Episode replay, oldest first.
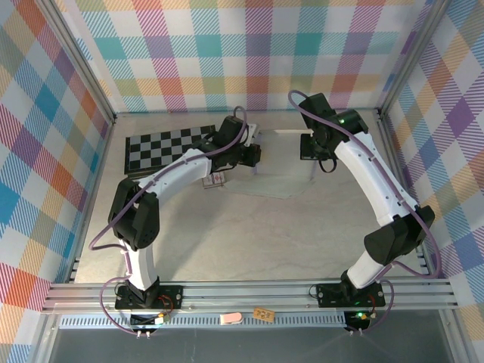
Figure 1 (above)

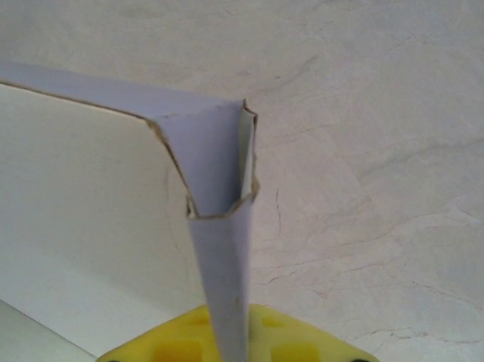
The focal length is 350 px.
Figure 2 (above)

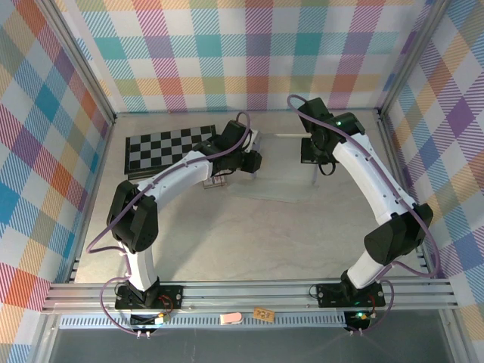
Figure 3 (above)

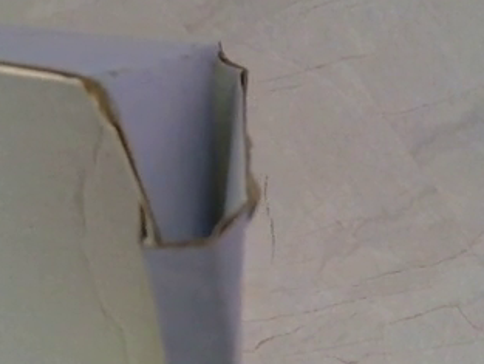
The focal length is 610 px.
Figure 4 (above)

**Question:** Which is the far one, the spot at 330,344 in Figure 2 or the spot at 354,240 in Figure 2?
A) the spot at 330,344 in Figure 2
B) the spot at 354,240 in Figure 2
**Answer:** B

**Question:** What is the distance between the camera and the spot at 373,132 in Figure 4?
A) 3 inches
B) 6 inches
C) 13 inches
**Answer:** C

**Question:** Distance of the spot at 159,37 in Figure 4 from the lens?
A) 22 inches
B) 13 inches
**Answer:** B

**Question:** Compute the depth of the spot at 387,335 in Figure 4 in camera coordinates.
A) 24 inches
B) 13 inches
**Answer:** B

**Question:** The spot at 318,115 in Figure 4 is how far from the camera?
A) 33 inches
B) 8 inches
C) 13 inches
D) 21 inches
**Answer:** C

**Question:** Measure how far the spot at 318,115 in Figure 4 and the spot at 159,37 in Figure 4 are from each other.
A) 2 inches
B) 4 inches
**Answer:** B

